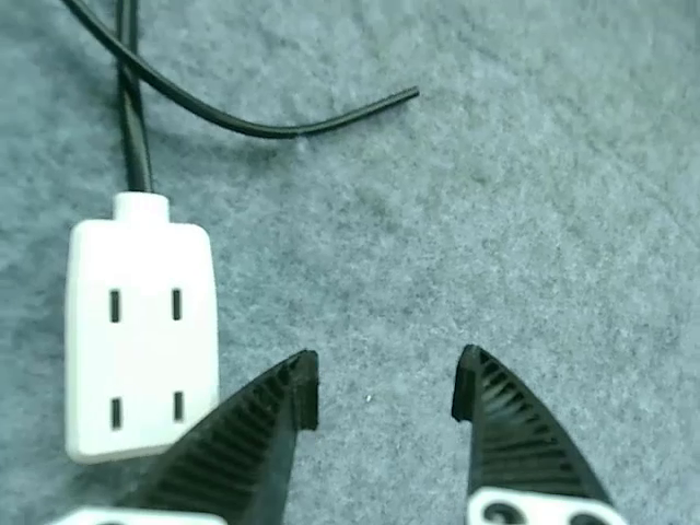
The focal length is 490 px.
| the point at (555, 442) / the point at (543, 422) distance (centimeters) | 0.6 |
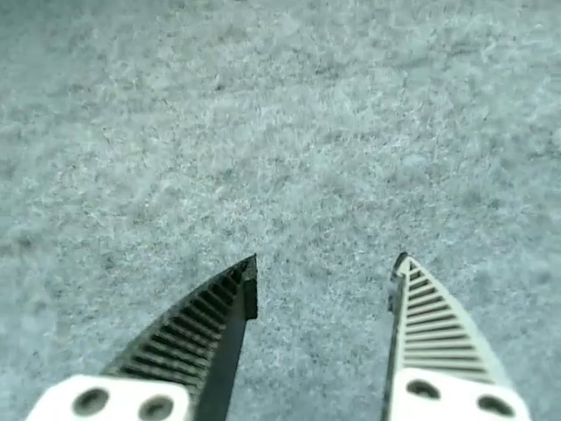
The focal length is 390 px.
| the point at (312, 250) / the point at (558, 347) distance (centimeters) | 9.8 |
